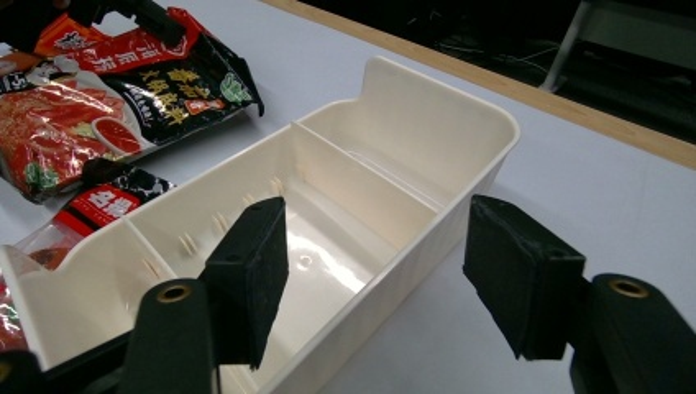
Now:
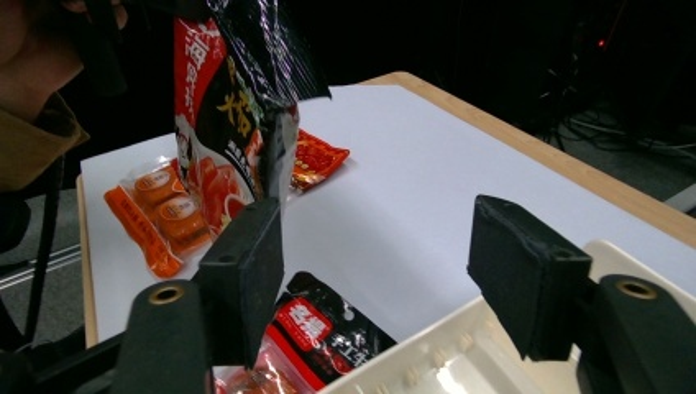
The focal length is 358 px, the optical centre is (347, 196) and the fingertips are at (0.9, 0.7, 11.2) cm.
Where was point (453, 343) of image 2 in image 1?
[264, 189]
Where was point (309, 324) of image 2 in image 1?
[113, 205]
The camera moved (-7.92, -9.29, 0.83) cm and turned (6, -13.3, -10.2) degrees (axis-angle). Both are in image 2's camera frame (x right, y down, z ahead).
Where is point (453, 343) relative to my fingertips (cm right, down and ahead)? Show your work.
Same point in image 1: (264, 189)
Lens distortion: small
Without the rotation = (264, 189) rotated by (-6, 13.3, 10.2) degrees = (347, 219)
Shift in y = 219 - 343 = -124 px
Pixels from centre = 219 - 196 = 23 px
Depth = (focal length × move down - pixels from centre × move ahead) / shift = (358 × (-9.29) - 23 × 0.83) / (-124) = (-3325.82 - 19.09) / (-124) = -3344.91 / (-124) = 27.0 cm
Right of the camera ≈ 8.1 cm
Down from the camera ≈ 11.2 cm
Offset = (right, down, depth) - fingertips = (8.1, 11.2, 27.0) - (0.9, 0.7, 11.2) = (7.2, 10.5, 15.8) cm
Is that point where the fingertips would close? no
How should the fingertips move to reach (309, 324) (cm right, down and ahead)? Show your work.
Same point in image 1: (113, 205)
Lens distortion: small
Without the rotation = (113, 205) rotated by (-6, 13.3, 10.2) degrees = (216, 209)
Shift in y = 209 - 324 = -115 px
Pixels from centre = 209 - 196 = 13 px
Depth = (focal length × move down - pixels from centre × move ahead) / shift = (358 × (-9.29) - 13 × 0.83) / (-115) = (-3325.82 - 10.79) / (-115) = -3336.61 / (-115) = 29.0 cm
Right of the camera = (x - centre x) × depth / focal length = (309 - 347) × 29.0 / 358 = -3.1 cm
Down from the camera = (y - centre y) × depth / focal length = (324 - 196) × 29.0 / 358 = 10.4 cm
Offset = (right, down, depth) - fingertips = (-3.1, 10.4, 29.0) - (0.9, 0.7, 11.2) = (-4.0, 9.7, 17.8) cm
Is that point where the fingertips would close? no
